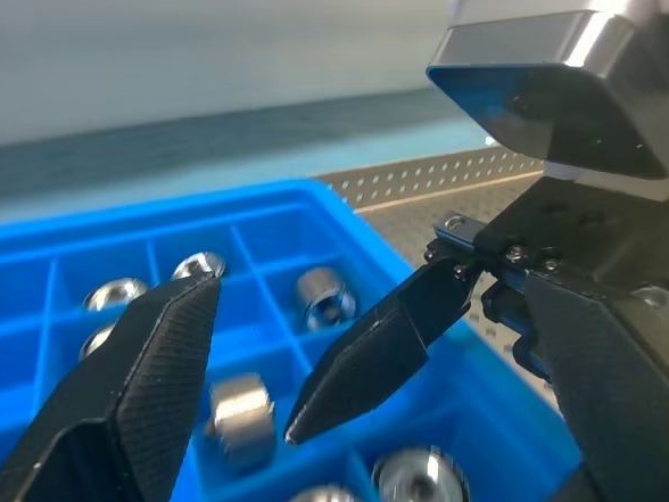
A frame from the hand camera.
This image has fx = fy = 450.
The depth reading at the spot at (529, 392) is 6.2in.
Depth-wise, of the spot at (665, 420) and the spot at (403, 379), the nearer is the spot at (665, 420).
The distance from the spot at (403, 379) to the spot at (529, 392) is 1.9in.
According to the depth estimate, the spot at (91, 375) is 2.5in from the camera.
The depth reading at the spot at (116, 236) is 9.9in.
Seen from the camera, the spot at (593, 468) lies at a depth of 3.0in.
